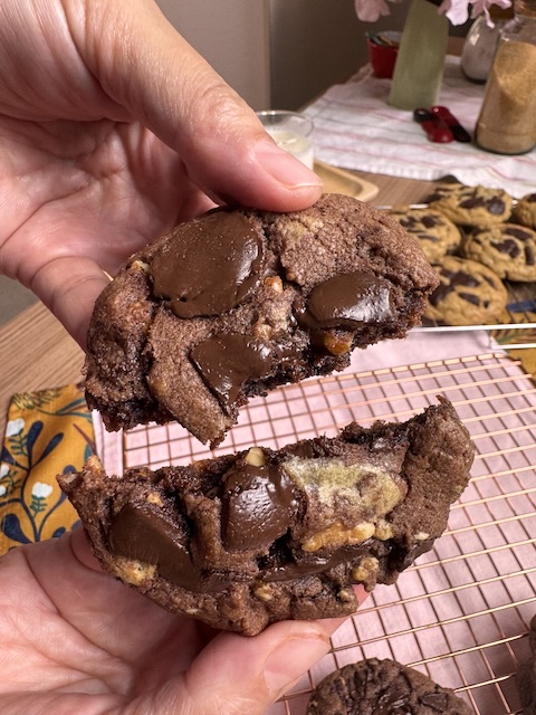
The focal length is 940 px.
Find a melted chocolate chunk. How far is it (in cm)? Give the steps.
Position in the image: (208, 265)
Endpoints: (159, 297), (255, 230)
Size in the image = √((255 − 159)² + (297 − 230)²) = 117 px
Actual size ≈ 2.6 cm
Depth = focal length × actual size / size in the image = 940 × 2.6 / 117 = 20.9 cm
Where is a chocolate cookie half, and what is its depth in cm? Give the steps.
Position in the image: (277, 521)
Endpoints: (96, 554), (465, 484)
Size in the image = √((465 − 96)² + (554 − 484)²) = 376 px
Actual size ≈ 8.5 cm
Depth = focal length × actual size / size in the image = 940 × 8.5 / 376 = 21.2 cm
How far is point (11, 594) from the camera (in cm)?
25.0
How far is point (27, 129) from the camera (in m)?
0.294
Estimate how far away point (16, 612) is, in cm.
24.8
